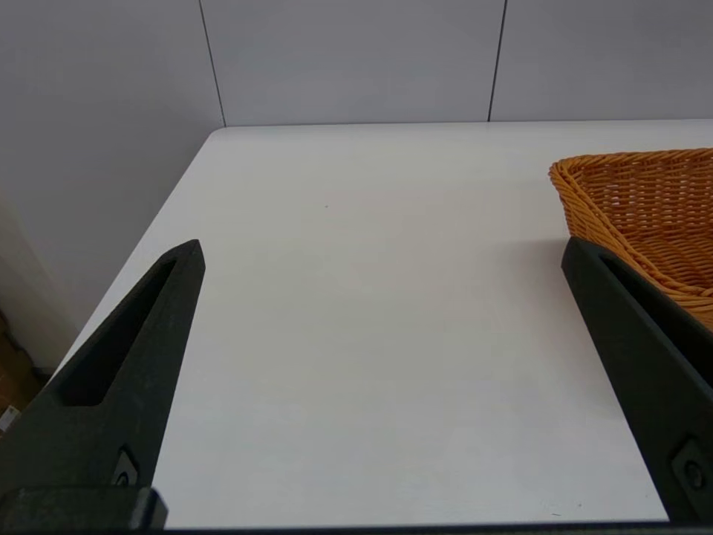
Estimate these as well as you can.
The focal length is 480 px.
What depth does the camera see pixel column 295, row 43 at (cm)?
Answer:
64.9 cm.
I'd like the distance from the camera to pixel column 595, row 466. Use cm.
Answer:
30.1 cm.
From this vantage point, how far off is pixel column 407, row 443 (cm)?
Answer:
31.5 cm.
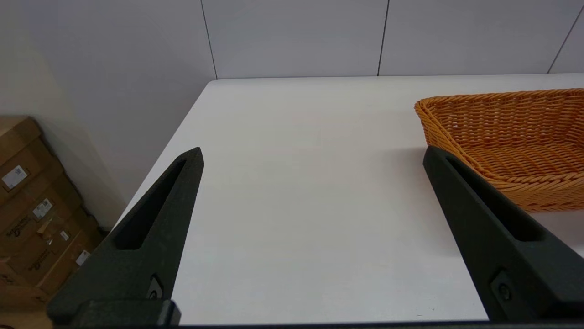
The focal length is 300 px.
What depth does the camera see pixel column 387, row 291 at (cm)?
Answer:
30.0 cm.
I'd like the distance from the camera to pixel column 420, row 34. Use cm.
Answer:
65.6 cm.
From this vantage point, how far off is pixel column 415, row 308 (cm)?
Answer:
28.7 cm.
